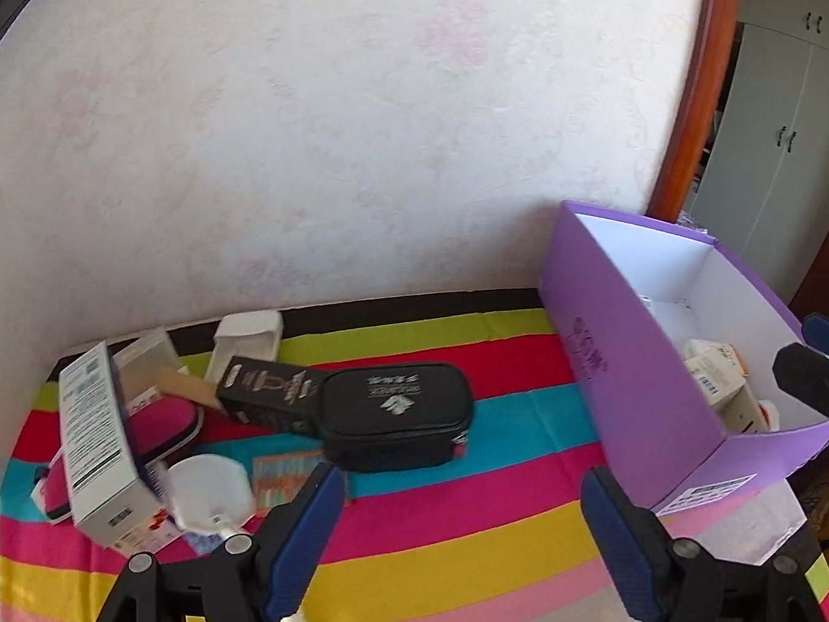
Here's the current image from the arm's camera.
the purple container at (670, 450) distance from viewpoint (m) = 0.20
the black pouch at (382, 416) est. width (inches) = 4
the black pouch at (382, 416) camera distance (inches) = 9
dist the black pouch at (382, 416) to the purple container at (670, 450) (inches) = 7
